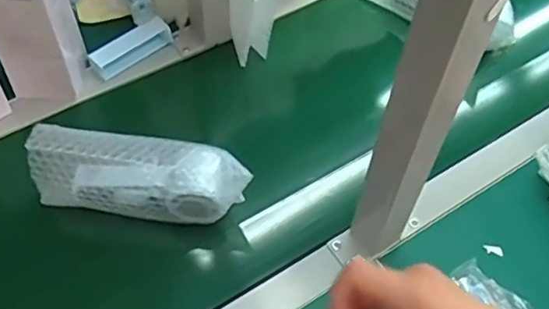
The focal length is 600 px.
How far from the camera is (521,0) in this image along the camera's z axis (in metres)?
1.244

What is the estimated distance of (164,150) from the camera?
603 mm

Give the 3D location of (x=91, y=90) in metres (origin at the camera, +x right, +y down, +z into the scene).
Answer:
(-0.217, -0.076, 0.719)

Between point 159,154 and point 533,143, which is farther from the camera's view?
point 533,143

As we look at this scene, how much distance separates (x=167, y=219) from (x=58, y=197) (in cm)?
11.1

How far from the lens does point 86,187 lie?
0.598 m

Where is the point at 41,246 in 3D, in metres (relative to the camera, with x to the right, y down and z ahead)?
(-0.294, 0.117, 0.765)

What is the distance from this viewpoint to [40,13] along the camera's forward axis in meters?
0.597

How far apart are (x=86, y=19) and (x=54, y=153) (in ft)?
0.902

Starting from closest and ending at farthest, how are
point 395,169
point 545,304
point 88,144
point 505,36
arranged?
point 395,169
point 88,144
point 545,304
point 505,36

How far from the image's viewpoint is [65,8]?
2.181 feet

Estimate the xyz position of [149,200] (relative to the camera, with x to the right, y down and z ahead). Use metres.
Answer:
(-0.123, 0.045, 0.600)

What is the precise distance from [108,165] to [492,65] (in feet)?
1.740

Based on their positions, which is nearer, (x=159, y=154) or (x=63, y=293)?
(x=159, y=154)

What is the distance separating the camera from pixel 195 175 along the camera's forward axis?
58.6 cm

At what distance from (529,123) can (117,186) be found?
0.447 meters

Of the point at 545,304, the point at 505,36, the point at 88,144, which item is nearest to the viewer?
the point at 88,144

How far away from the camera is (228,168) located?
594 mm

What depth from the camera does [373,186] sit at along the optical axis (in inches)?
21.39

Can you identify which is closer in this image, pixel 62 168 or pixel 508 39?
pixel 62 168

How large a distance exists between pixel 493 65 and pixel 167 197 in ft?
1.598

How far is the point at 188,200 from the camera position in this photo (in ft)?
1.957

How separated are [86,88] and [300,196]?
283 mm
